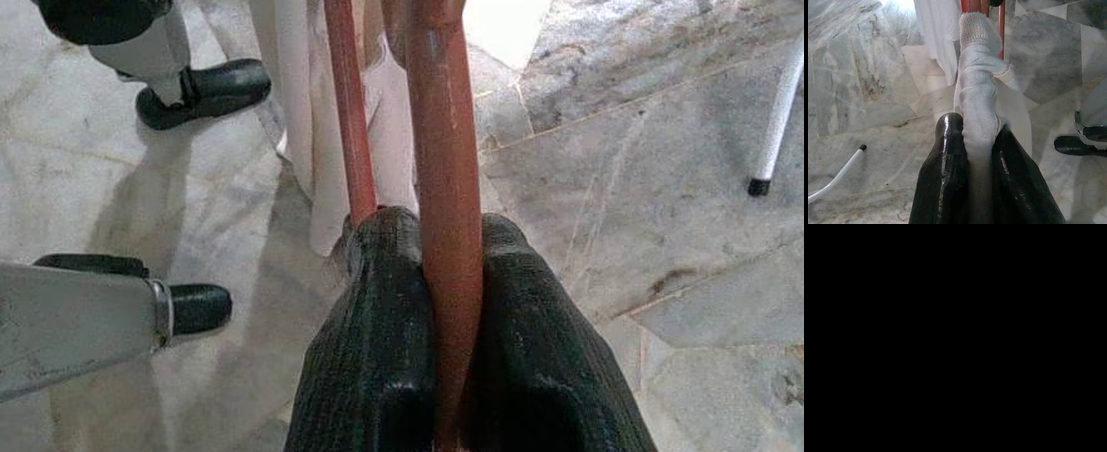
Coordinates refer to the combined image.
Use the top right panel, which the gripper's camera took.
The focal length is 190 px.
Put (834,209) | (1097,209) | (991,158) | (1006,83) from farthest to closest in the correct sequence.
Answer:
(834,209) → (1097,209) → (1006,83) → (991,158)

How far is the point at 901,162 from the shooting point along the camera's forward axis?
2.659 ft

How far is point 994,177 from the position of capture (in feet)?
0.20

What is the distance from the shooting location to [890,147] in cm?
85.0

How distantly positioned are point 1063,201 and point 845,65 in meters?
1.29

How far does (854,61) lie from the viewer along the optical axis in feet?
3.75

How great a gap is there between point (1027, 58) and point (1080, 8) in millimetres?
352

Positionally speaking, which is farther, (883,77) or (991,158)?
(883,77)

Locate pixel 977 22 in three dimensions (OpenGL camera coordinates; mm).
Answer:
(11, 55, -120)

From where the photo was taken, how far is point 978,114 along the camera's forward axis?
70mm

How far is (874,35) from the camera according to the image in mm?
1197

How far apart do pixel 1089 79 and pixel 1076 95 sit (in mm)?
93

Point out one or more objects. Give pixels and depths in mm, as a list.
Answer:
- white garment (978, 93): 78 mm

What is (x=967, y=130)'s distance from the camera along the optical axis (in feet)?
0.23

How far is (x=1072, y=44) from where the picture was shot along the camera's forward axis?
0.85 m

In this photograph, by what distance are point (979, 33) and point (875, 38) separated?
1.26m

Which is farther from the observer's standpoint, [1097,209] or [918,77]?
[918,77]

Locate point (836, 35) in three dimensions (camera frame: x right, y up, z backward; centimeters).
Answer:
(-85.8, 51.5, -130.5)
